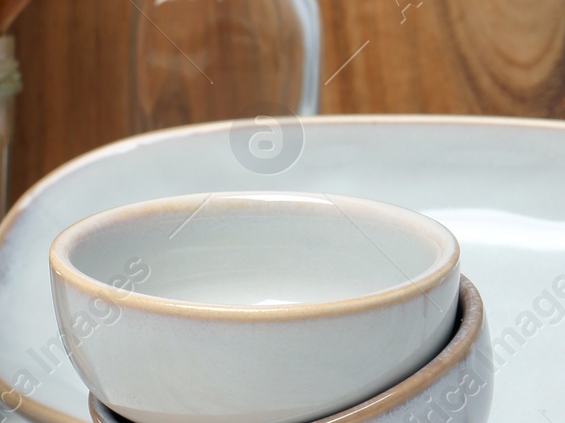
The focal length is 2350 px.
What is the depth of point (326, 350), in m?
0.59
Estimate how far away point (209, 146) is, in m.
0.78
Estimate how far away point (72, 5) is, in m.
0.89
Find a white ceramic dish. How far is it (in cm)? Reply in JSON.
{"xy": [251, 308], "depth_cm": 58.9}
